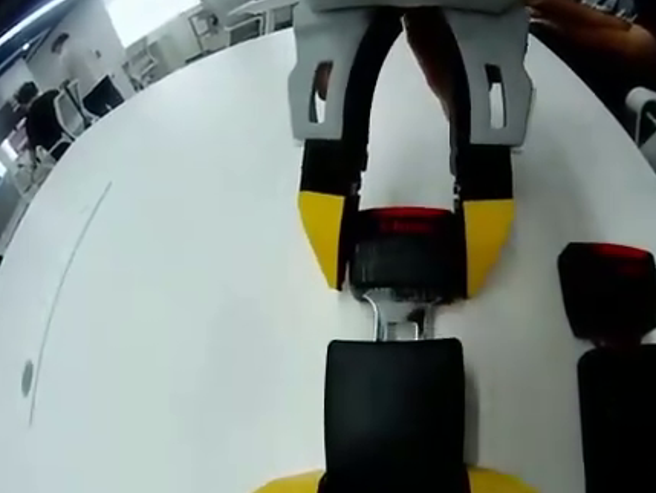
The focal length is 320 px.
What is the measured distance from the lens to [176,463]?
13.4 cm

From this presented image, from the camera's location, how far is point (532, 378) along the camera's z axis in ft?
0.379

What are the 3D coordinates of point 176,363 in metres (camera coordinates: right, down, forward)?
(-0.092, 0.063, 0.168)

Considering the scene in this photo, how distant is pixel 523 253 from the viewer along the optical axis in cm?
15.3

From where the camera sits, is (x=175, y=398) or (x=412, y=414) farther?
(x=175, y=398)

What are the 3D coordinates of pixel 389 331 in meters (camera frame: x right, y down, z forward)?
(0.026, 0.037, 0.136)

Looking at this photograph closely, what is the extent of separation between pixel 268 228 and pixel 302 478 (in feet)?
0.489

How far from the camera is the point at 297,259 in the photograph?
185 mm

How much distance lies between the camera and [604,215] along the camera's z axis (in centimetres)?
15.4

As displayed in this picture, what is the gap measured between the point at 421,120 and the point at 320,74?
0.464 ft

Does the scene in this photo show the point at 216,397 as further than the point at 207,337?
No

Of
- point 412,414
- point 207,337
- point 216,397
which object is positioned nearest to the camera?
point 412,414

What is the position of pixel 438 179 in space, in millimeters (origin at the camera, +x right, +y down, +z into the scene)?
(68, -44, 197)

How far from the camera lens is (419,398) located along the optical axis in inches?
3.69

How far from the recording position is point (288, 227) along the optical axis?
0.201 metres

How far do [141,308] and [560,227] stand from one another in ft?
0.911

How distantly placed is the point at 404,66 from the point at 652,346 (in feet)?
1.096

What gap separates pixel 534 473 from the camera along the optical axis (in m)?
0.091

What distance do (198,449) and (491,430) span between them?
0.146 meters

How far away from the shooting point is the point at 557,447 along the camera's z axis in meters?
0.094

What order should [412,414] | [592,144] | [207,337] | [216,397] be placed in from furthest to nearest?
1. [592,144]
2. [207,337]
3. [216,397]
4. [412,414]

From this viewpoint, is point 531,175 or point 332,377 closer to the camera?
point 332,377
